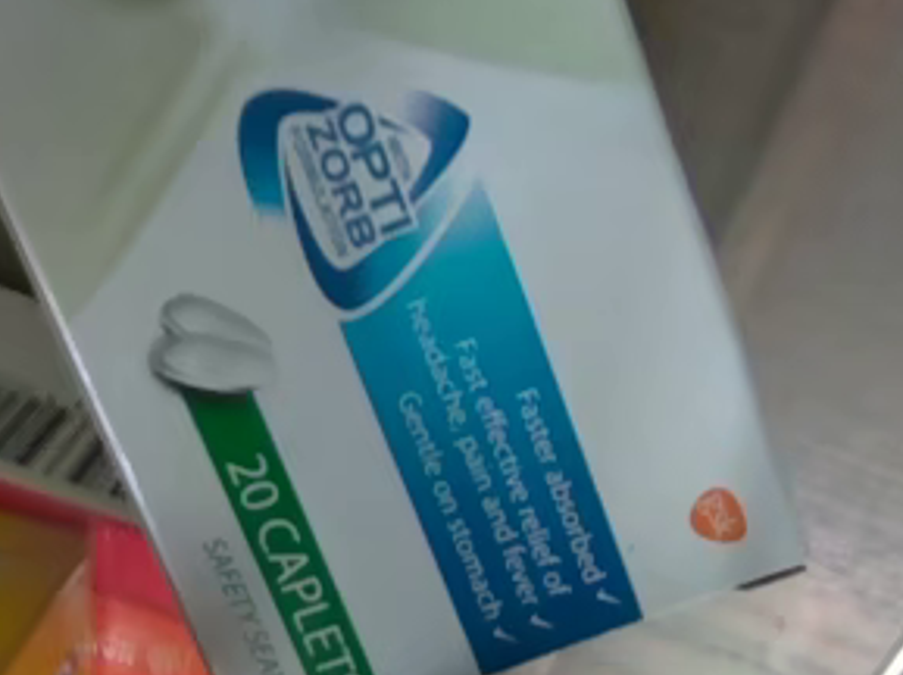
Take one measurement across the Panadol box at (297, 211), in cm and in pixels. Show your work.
True span ≈ 4.9 cm
Edge pixels: (45, 299), (647, 90)
Span in pixels = √((647 − 45)² + (299 − 90)²) = 637 px
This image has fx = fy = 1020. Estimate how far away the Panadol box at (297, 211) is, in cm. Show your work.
Distance = focal length × true span ÷ span in pixels = 1020 × 4.9 ÷ 637 = 7.8 cm
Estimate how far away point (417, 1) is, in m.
0.072
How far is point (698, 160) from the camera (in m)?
0.123
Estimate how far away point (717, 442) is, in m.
0.081
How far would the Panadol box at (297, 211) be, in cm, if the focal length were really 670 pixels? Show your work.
Distance = focal length × true span ÷ span in pixels = 670 × 4.9 ÷ 637 = 5.2 cm
